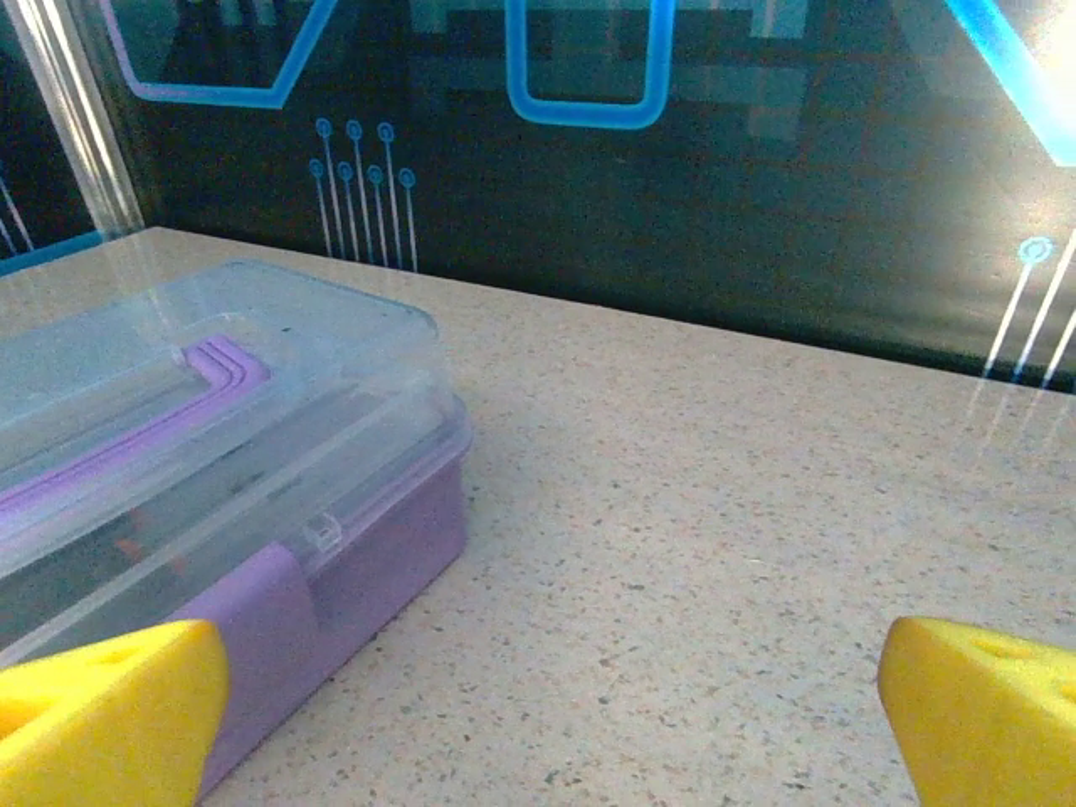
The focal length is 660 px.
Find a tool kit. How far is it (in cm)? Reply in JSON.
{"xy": [219, 488], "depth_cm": 21.1}
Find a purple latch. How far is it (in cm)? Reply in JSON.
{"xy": [253, 589], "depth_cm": 20.5}
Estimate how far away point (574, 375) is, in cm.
47.2
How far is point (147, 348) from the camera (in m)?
0.248
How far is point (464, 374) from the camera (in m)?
0.476
